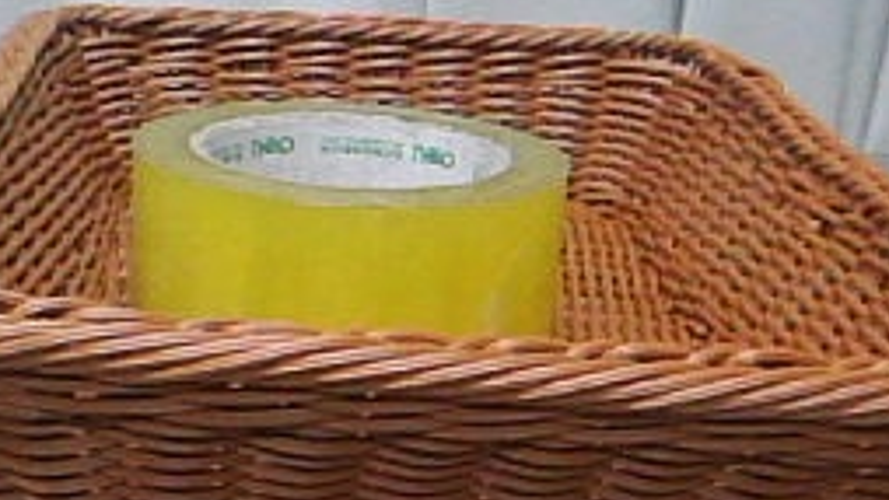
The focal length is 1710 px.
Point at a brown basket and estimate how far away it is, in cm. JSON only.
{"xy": [792, 368], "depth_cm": 29.6}
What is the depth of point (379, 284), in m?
0.39
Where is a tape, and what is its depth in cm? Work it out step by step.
Position in the image: (316, 211)
Opposite edges: (134, 204), (561, 226)
Apparent size = √((561 - 134)² + (226 - 204)²) = 428 px
Actual size ≈ 10.3 cm
Depth = focal length · actual size / apparent size = 1710 · 10.3 / 428 = 41.2 cm
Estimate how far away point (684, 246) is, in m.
0.52
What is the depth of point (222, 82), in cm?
59.2
